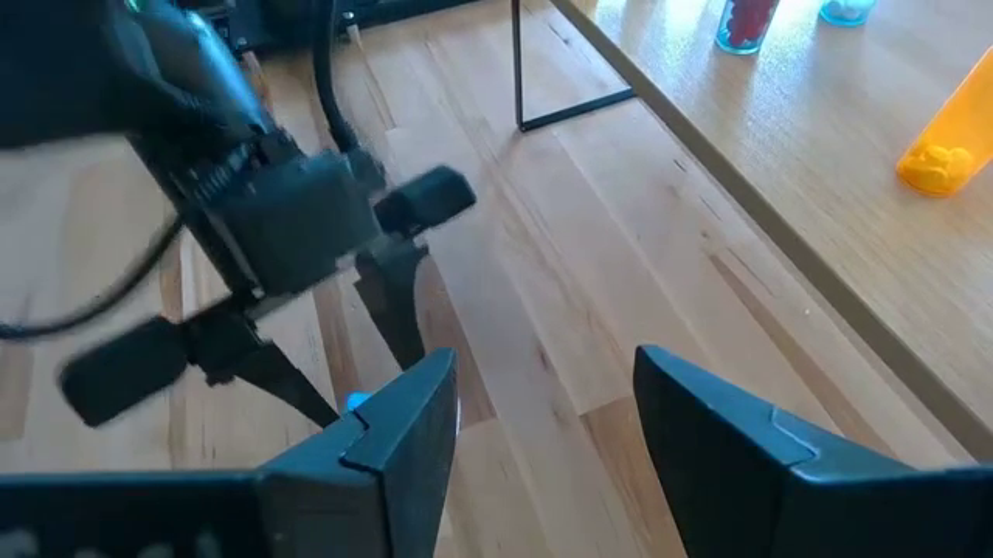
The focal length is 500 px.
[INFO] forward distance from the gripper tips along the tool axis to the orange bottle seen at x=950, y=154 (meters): 0.088
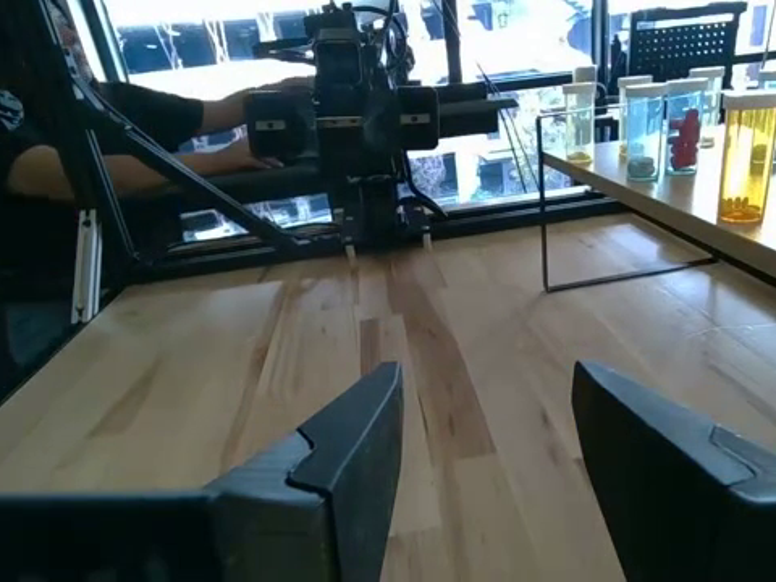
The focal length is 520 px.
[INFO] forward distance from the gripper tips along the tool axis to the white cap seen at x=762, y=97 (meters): 0.159
